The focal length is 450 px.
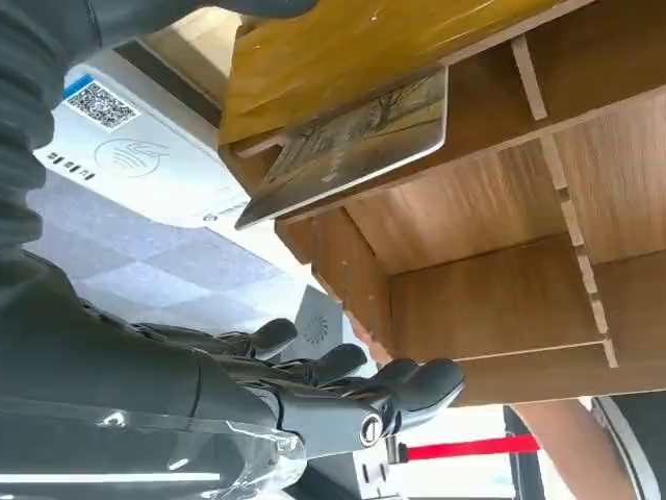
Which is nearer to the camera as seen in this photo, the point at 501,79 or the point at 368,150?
the point at 368,150

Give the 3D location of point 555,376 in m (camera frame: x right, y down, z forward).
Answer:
(0.105, 0.060, 0.207)

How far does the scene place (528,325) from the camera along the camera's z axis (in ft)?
0.652

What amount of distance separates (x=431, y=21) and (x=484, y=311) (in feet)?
0.438

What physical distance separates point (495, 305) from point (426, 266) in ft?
0.145

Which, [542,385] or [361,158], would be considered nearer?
[361,158]

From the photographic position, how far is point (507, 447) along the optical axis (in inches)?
55.61

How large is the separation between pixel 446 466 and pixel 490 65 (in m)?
3.778

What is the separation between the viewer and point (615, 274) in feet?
0.686

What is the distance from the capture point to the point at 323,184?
0.102 m

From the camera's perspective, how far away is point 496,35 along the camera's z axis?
0.116 meters

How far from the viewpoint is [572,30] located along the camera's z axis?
0.441ft

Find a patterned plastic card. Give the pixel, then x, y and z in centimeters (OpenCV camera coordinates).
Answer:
(361,140), at (0.7, -2.7, 11.1)

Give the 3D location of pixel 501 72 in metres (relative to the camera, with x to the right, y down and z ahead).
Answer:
(0.055, -0.058, 0.144)

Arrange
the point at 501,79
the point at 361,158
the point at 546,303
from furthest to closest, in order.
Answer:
1. the point at 546,303
2. the point at 501,79
3. the point at 361,158

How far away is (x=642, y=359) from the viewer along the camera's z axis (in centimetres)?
19.0

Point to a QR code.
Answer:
[102,105]

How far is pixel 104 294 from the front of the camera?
2.401 m

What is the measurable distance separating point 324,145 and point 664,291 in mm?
173
